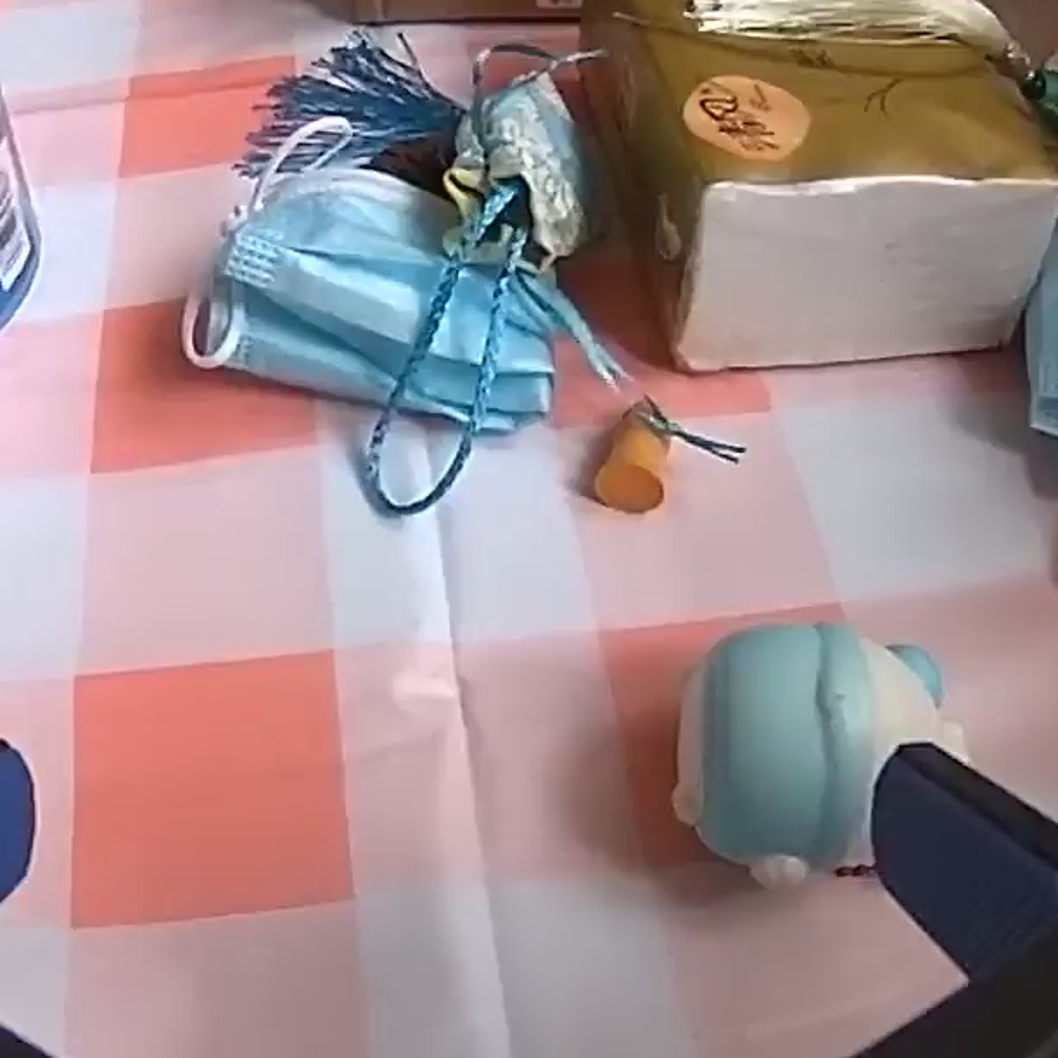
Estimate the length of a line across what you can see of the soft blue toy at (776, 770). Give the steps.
True size ≈ 4.7 cm
Edges: (709, 846), (889, 647)
Size in the image = √((889 - 709)² + (846 - 647)²) = 268 px
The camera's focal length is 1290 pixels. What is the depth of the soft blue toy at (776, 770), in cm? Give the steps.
Distance = focal length × true size / size in the image = 1290 × 4.7 / 268 = 22.6 cm
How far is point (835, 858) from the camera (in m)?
0.209
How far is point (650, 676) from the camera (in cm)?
26.1
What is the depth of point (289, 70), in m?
0.402
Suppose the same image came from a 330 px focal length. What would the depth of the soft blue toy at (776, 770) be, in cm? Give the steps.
Distance = focal length × true size / size in the image = 330 × 4.7 / 268 = 5.8 cm
